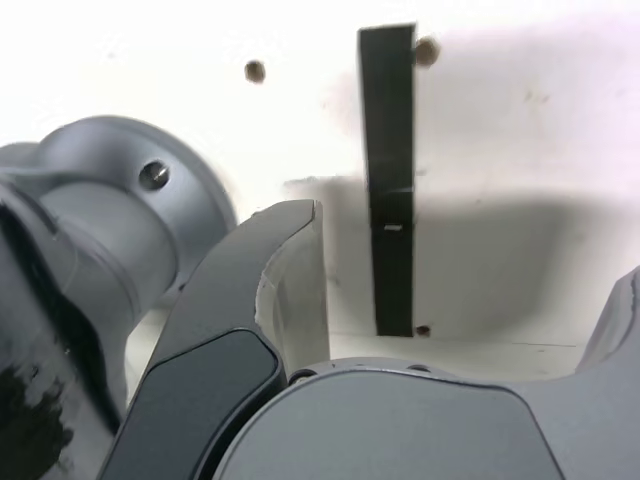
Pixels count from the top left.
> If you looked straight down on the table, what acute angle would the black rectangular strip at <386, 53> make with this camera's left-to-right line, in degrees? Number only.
83
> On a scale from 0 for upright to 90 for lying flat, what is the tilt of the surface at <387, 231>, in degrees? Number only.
90
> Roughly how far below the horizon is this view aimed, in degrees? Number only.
56
